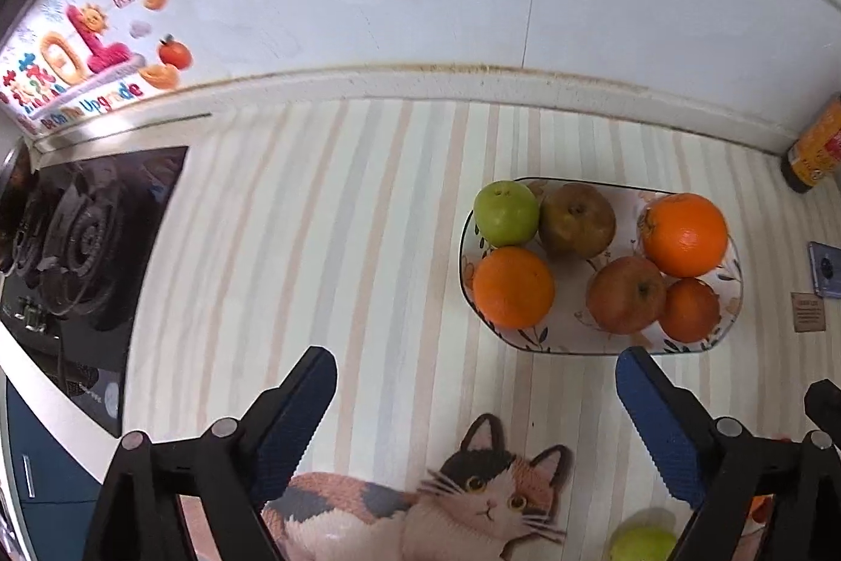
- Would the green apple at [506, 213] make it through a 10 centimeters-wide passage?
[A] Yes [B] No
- A
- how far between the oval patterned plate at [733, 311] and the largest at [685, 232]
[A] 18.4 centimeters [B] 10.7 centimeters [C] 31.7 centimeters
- B
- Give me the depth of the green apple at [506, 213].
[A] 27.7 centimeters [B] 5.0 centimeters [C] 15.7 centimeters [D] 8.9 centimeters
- A
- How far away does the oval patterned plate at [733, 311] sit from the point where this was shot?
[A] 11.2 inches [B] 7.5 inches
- A
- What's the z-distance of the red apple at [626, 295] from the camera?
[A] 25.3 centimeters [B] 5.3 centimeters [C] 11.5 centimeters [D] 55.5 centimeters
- A
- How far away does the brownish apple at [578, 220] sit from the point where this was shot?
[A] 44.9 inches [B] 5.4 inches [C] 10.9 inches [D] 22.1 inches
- C
